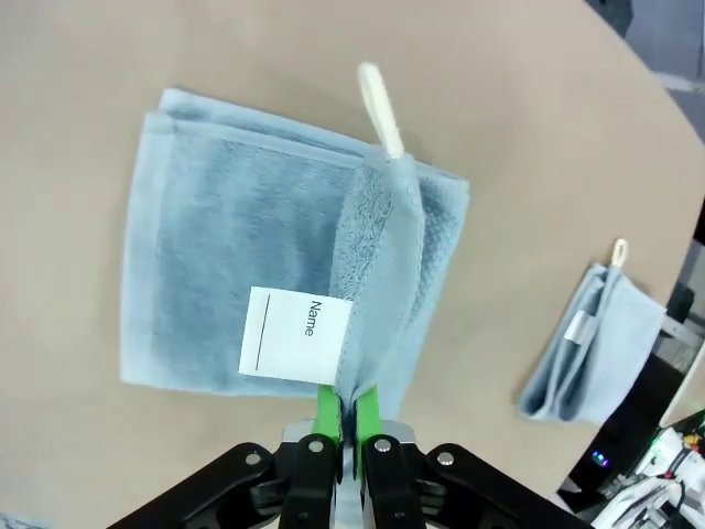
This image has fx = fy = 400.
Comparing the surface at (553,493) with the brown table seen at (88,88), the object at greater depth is the surface at (553,493).
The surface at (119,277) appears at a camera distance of 20.7 cm.
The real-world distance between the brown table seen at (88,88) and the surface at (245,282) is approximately 14.7 cm.
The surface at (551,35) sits 23.2 cm from the camera.
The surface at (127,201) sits 19.3 cm from the camera.
